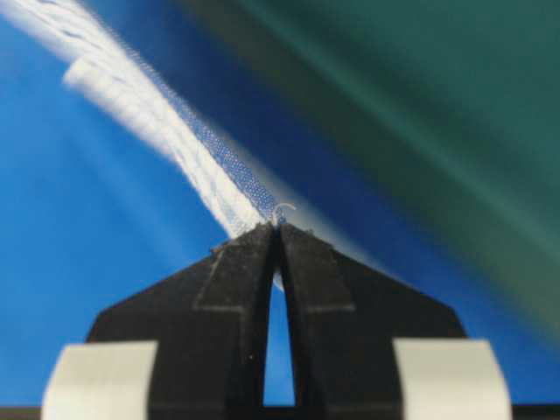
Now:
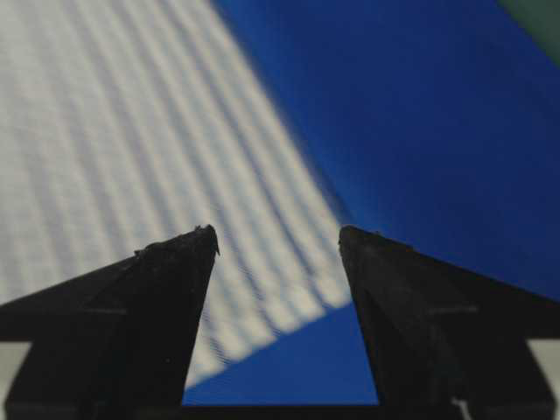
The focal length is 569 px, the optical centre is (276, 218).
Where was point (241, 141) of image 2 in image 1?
hidden
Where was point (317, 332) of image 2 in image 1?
out of view
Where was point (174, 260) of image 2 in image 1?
on the gripper
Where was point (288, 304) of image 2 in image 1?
out of view
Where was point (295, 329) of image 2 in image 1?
out of view
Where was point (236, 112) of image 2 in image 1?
hidden
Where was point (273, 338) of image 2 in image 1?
out of view
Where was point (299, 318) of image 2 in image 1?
out of view
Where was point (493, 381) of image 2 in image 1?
on the gripper
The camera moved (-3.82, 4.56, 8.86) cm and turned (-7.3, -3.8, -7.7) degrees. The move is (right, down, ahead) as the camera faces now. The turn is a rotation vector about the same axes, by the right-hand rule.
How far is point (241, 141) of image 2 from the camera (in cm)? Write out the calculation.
In image 1: hidden, so can't triangulate
Depth by eye ≈ 30.8 cm
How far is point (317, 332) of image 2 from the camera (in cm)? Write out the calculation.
In image 1: out of view, so can't triangulate
Depth by eye ≈ 27.5 cm
